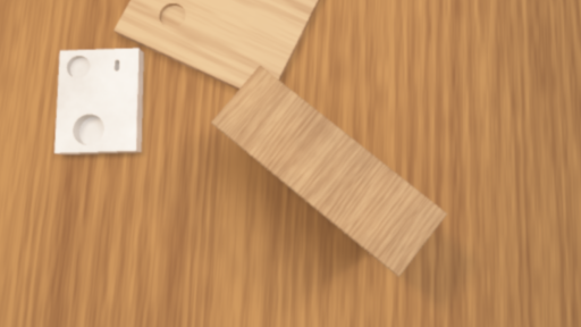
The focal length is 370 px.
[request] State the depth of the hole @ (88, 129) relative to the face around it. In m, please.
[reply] 0.01 metres
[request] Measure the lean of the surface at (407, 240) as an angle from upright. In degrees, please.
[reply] 90°
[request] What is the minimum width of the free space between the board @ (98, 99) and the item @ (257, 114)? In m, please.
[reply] 0.10 metres
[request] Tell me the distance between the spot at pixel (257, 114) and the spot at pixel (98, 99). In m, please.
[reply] 0.20 metres
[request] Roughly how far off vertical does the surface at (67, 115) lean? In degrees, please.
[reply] 90°
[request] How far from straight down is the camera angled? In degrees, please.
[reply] 7°
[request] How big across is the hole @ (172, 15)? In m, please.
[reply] 0.03 metres
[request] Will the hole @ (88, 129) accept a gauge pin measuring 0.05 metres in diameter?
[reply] Nope
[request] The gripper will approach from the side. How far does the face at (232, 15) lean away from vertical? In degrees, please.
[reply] 90°
